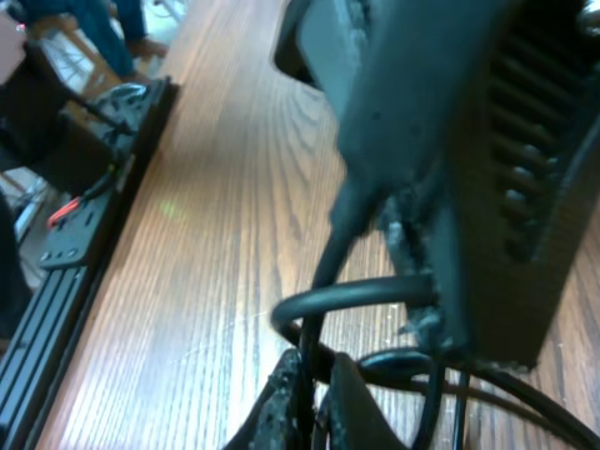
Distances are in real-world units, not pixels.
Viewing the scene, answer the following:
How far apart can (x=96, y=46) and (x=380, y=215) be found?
2.031 metres

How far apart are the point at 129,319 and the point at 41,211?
6.976 ft

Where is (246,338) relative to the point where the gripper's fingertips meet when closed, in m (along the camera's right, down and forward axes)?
(-0.041, 0.040, 0.176)

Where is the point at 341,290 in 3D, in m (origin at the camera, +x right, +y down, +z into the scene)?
(0.007, 0.011, 0.070)

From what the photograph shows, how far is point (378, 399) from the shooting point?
21.2 centimetres

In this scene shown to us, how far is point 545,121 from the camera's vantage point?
2.68 inches

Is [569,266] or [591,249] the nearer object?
[569,266]

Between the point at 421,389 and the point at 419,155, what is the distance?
0.583 feet

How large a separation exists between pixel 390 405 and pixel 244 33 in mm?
461

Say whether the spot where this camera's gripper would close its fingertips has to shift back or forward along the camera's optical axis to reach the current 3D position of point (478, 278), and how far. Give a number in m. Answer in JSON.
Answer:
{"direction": "back", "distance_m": 0.038}

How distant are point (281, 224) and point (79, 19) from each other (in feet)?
5.830

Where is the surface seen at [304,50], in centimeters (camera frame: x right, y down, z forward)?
(0.1, -4.1, 9.6)

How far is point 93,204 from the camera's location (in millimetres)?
396

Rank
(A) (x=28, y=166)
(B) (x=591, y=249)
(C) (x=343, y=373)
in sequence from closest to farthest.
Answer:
(C) (x=343, y=373)
(B) (x=591, y=249)
(A) (x=28, y=166)

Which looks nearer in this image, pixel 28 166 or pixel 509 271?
pixel 509 271

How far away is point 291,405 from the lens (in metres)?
0.067

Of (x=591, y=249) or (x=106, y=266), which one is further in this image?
(x=106, y=266)

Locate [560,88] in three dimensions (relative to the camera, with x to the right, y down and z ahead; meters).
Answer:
(0.048, -0.025, 0.070)

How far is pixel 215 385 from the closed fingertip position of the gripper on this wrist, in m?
0.191

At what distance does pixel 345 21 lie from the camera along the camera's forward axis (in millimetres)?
78

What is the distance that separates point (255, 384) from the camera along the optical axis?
0.821 ft

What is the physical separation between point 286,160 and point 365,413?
294 mm

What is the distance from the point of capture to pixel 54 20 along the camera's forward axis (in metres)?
1.619

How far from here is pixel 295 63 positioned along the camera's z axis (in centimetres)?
11.1

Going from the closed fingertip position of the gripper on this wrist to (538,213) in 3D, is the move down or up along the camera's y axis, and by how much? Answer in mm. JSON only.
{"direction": "up", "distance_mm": 36}

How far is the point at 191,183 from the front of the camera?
39.0cm

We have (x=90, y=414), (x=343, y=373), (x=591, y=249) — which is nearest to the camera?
(x=343, y=373)
